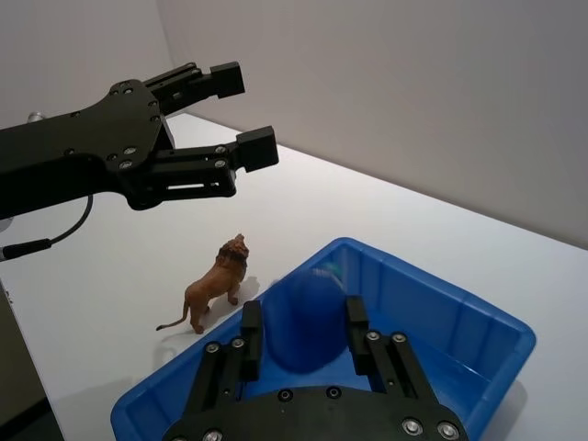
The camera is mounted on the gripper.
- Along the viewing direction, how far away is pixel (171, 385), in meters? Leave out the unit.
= 0.255
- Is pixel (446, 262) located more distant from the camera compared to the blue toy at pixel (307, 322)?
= yes
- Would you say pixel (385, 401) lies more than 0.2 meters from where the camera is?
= no
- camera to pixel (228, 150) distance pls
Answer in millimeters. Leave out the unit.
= 168
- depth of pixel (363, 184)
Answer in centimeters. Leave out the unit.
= 57.1
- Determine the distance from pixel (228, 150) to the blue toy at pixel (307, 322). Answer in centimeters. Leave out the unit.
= 8.7
